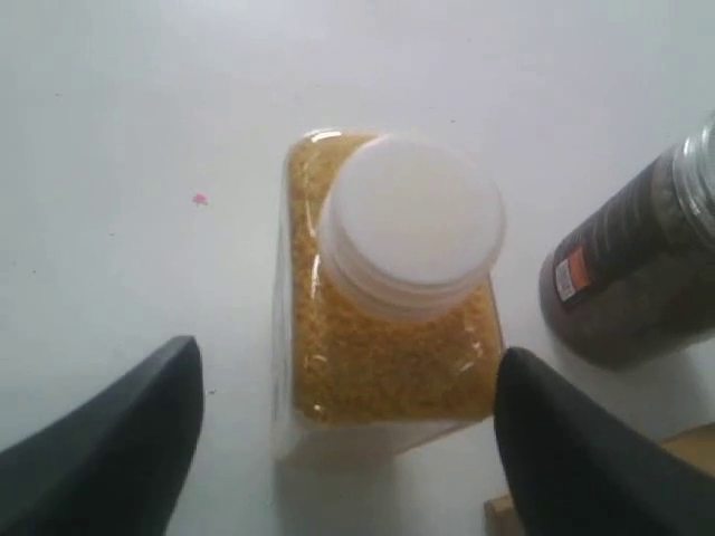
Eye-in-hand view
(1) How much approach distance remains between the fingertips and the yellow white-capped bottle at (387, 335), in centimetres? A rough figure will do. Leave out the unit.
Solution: 1
